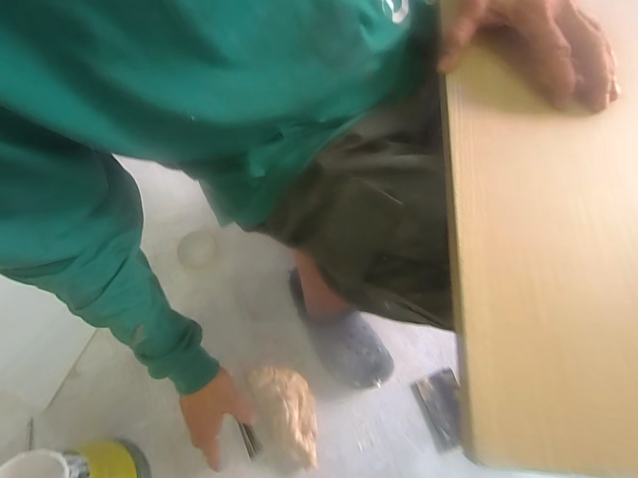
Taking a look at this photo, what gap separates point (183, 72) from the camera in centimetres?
21.9

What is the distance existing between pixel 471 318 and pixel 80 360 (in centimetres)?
69.4

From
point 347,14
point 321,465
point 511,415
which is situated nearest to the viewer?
point 511,415

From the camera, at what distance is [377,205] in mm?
294

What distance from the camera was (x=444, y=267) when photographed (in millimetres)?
287

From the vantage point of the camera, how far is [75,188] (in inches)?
10.04

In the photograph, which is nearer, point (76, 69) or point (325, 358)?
point (76, 69)

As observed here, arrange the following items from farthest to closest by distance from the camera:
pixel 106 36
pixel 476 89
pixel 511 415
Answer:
pixel 476 89 → pixel 511 415 → pixel 106 36

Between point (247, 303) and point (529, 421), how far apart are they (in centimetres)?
52.3

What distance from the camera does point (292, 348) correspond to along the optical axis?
0.609 m

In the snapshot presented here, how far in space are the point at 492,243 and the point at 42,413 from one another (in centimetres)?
76.2

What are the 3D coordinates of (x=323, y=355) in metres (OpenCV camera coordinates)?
(0.008, 0.204, 0.569)

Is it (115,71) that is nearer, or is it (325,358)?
(115,71)

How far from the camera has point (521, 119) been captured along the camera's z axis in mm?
286

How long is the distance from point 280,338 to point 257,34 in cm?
51.0

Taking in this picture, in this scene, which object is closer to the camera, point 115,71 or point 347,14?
point 115,71

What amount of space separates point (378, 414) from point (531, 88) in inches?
20.93

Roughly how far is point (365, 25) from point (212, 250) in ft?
1.730

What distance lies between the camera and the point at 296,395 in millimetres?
546

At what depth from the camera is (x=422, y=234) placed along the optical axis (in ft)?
0.951

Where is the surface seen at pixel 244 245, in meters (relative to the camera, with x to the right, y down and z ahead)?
(-0.157, 0.014, 0.685)

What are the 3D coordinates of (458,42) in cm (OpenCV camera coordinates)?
(12.7, -17.9, 29.6)

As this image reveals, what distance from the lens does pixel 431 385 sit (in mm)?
584
